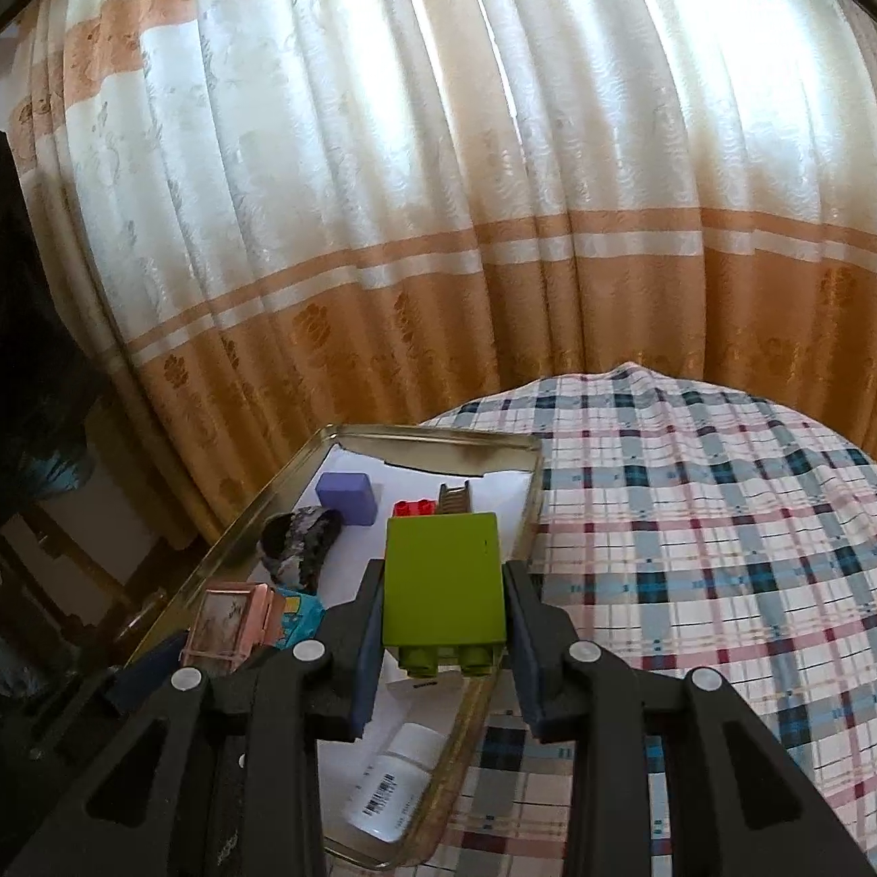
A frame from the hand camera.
[request] Estimate how far from the lens the white bottle is. Give it in m. Leave out the unit.
[reply] 0.122
[request] please estimate depth for the green block at x=443, y=561
Give it in m. Leave out the unit.
[reply] 0.110
[request] To grasp the green block at x=443, y=561, what opening width is needed? Give it in m. Leave out the unit.
[reply] 0.031
